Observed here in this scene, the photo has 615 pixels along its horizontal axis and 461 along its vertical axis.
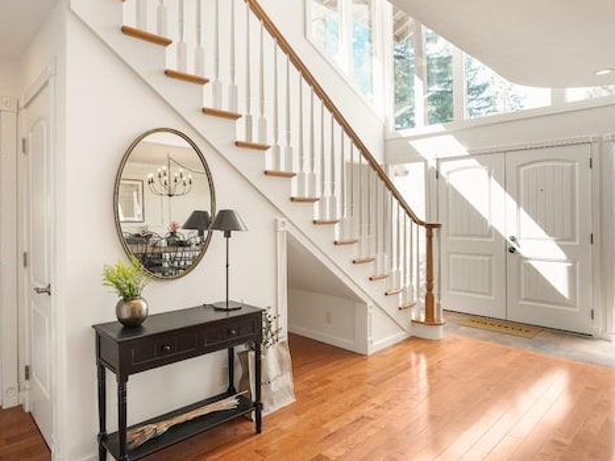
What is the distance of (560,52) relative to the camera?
3009mm

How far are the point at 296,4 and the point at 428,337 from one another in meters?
4.23

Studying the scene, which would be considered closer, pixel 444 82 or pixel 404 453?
pixel 404 453

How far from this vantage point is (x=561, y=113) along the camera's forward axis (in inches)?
186

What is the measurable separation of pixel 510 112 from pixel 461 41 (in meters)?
2.66

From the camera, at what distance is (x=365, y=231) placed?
4010mm

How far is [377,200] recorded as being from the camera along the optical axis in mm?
4105

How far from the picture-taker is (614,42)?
9.47 ft

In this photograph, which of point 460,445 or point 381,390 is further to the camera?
point 381,390

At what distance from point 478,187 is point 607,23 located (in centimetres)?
284

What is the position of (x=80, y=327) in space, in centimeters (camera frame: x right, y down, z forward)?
(-122, 52, 207)

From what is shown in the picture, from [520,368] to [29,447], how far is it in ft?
12.4

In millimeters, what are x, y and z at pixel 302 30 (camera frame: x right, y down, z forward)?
(-79, -2500, 4997)

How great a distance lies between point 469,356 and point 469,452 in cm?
167

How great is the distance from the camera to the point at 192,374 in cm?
257

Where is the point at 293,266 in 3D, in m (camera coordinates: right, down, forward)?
(-0.15, 0.34, 3.80)

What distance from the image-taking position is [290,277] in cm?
421

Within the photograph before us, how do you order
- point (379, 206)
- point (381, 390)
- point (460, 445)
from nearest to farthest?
point (460, 445), point (381, 390), point (379, 206)

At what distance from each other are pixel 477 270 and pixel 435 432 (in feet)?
10.5

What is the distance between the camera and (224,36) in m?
4.07

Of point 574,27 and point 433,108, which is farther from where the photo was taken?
point 433,108

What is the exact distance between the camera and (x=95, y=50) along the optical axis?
81.2 inches

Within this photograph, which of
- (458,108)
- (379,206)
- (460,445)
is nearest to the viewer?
(460,445)
